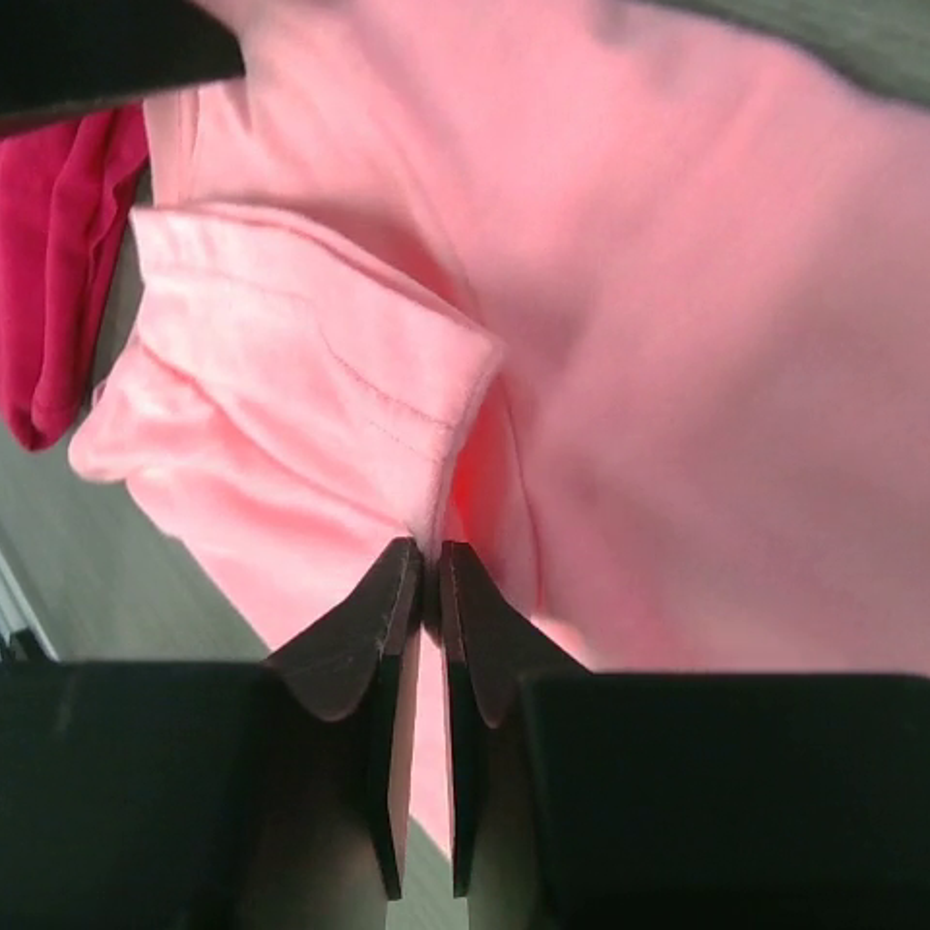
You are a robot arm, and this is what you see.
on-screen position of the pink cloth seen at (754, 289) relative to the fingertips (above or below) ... above
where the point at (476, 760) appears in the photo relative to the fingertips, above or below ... below
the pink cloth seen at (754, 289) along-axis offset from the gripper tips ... 2.5 cm
